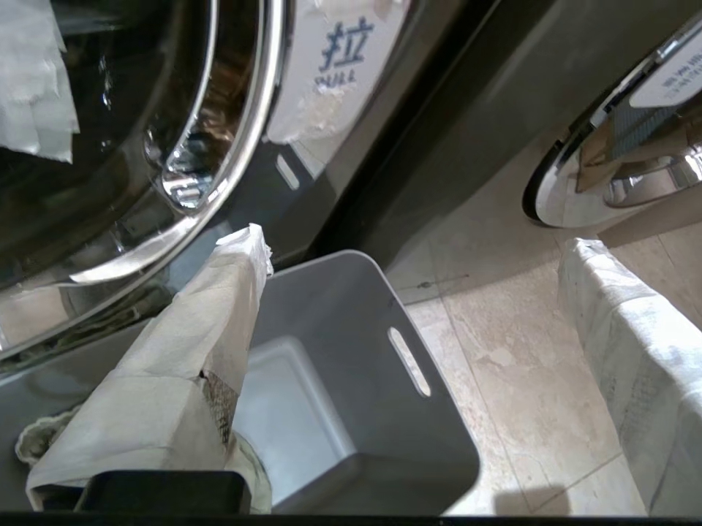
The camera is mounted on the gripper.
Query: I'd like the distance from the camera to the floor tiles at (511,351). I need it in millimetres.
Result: 825
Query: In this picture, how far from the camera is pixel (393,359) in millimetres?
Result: 495
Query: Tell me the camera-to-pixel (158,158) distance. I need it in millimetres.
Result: 208
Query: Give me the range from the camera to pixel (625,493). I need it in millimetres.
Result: 796
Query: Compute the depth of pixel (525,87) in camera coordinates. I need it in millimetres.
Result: 291
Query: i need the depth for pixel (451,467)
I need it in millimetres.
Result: 453
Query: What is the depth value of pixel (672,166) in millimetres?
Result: 525
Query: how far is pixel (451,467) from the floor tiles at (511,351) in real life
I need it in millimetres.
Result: 419
